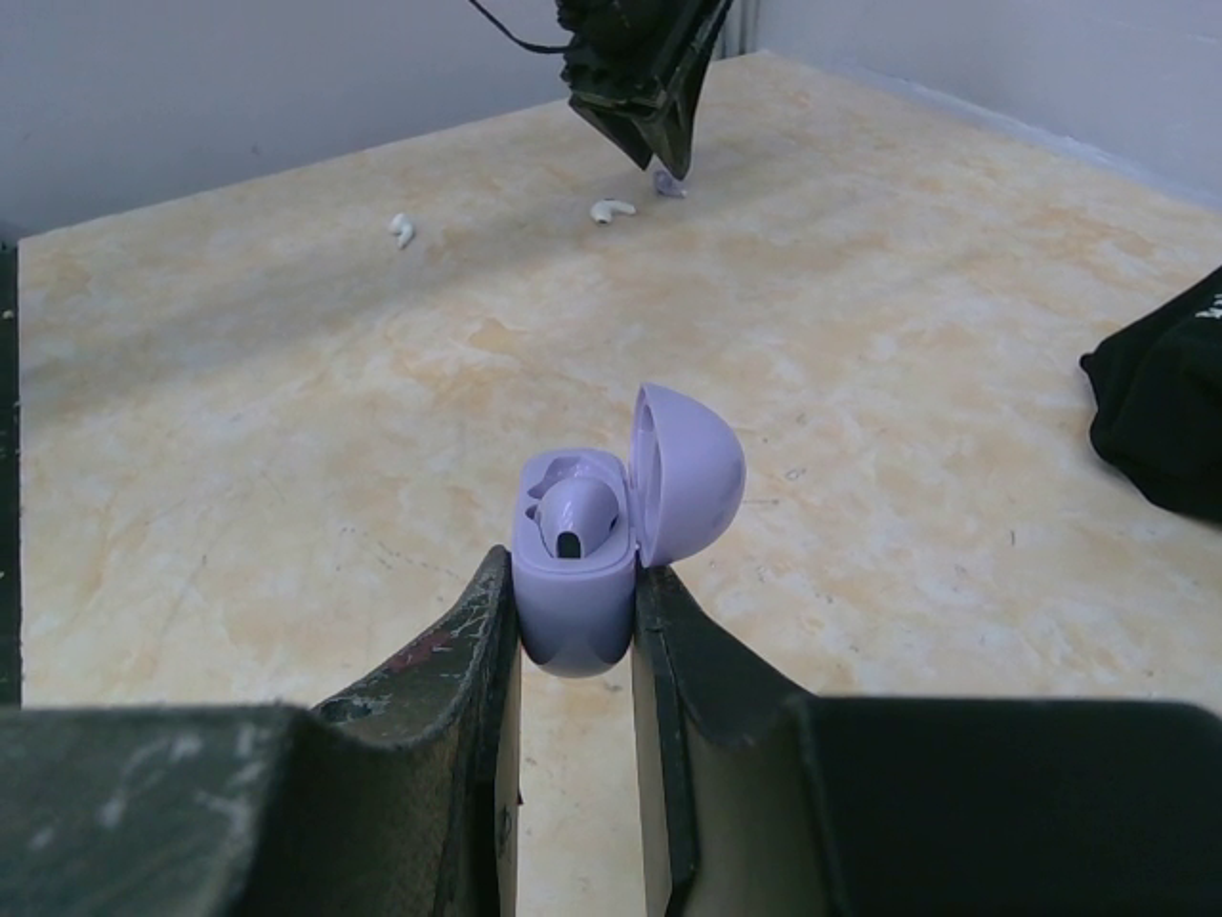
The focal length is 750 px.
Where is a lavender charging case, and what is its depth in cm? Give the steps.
Pixel: (587, 516)
Endpoints: (520, 625), (700, 404)
Span in the image = √((700 − 520)² + (625 − 404)²) = 285 px
Real span ≈ 4.7 cm
Depth = focal length × real span ÷ span in the image = 750 × 4.7 ÷ 285 = 12.4 cm
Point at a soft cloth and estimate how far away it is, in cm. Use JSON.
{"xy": [1156, 373], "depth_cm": 30.1}
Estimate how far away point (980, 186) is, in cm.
53.1
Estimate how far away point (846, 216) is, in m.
0.506
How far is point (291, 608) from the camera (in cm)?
29.5
